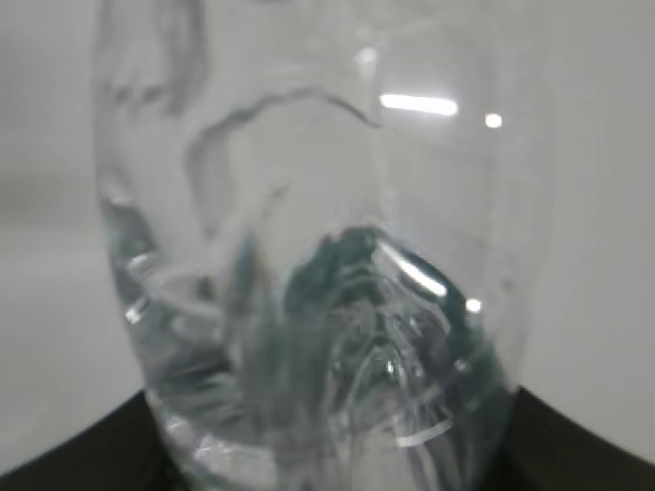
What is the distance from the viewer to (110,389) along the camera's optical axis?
239 mm

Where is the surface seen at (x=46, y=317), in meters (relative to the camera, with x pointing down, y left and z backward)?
(0.038, 0.118, -0.211)

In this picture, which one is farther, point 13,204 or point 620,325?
point 620,325

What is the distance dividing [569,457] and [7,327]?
201 mm

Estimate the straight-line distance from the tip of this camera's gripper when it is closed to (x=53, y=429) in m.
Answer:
0.155

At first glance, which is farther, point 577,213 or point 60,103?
point 577,213

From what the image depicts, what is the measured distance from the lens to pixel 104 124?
257 mm

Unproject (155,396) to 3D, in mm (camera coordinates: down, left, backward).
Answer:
(28, 29, -83)

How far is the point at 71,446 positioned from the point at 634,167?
1.376ft

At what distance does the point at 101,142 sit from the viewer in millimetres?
255

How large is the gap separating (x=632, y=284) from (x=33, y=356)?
15.77 inches

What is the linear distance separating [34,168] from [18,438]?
0.351 ft

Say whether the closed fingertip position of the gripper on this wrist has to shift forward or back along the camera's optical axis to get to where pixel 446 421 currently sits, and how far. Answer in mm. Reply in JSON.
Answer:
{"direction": "back", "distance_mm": 26}

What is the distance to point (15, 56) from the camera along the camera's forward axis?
20.6 centimetres

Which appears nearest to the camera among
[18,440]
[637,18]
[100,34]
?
[18,440]

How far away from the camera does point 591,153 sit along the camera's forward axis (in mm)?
394

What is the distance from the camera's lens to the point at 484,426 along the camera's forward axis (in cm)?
7.9

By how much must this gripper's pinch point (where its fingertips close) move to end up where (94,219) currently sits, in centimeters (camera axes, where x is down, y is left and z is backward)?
(-2.9, 11.0, -11.8)

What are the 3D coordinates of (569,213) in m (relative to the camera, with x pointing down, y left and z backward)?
(-0.011, -0.191, -0.402)

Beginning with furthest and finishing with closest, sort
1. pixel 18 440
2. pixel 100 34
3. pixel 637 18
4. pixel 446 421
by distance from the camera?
pixel 637 18 → pixel 100 34 → pixel 18 440 → pixel 446 421

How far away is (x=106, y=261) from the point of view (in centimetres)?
24.4

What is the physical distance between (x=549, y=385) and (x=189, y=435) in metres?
0.398

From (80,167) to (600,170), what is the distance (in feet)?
1.189

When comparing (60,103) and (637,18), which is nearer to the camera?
(60,103)

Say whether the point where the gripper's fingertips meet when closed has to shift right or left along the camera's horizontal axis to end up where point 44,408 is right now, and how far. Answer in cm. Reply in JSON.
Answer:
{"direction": "left", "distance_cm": 11.5}

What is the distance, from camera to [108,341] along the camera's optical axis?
0.792 ft

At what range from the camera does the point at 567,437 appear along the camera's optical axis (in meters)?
0.070
